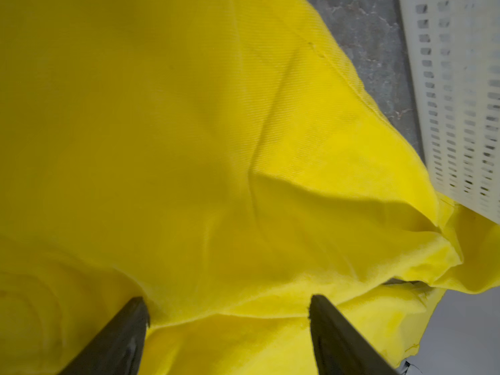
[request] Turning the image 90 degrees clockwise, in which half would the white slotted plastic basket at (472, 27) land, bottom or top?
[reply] Bottom.
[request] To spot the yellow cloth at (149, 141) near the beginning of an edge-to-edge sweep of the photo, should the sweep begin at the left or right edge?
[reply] Left.
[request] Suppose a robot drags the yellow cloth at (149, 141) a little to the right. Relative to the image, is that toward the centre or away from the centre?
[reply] Toward the centre.
